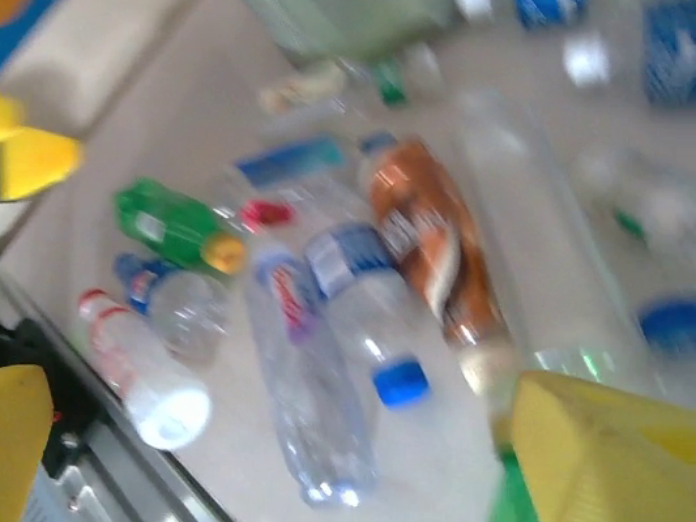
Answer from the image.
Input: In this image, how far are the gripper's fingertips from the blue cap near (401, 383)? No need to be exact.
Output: 9 inches
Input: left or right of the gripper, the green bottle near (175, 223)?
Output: left
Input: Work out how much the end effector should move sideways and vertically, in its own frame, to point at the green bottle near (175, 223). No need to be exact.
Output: left 4 inches, down 5 inches
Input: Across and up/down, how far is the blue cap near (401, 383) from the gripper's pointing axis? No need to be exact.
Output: right 3 inches, down 6 inches
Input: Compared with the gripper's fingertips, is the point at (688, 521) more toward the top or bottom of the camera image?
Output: bottom
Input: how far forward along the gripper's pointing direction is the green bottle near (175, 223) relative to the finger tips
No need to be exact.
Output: 13 inches
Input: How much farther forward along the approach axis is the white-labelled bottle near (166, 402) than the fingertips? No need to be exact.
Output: 7 inches
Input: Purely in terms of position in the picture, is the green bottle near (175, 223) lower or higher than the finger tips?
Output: higher
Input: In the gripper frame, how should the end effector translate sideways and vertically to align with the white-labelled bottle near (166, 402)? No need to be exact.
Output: left 3 inches, down 8 inches
